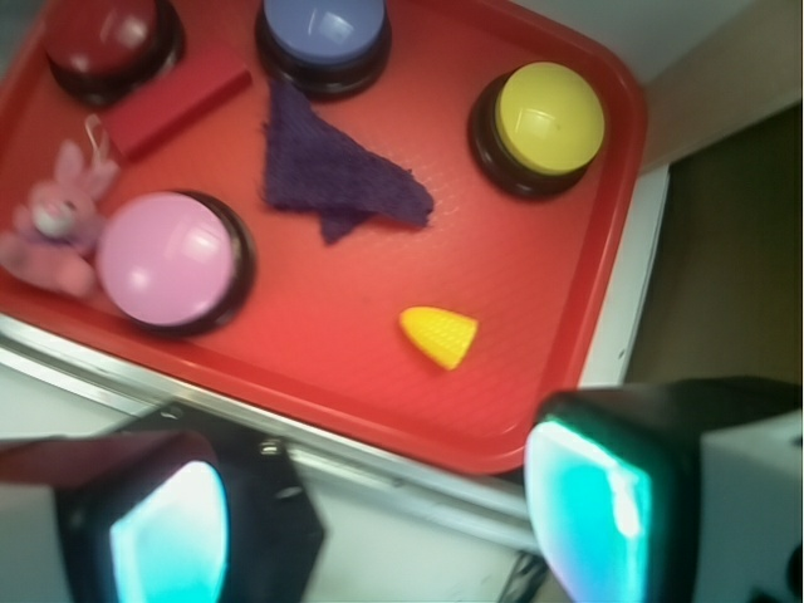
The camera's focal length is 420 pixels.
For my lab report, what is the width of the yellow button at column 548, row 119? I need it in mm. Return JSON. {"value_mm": 69}
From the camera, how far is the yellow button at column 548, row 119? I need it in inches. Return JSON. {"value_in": 9.3}
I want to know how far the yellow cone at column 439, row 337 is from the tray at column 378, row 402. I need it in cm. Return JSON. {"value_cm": 5.7}
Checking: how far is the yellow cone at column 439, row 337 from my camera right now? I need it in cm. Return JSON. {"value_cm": 23.4}
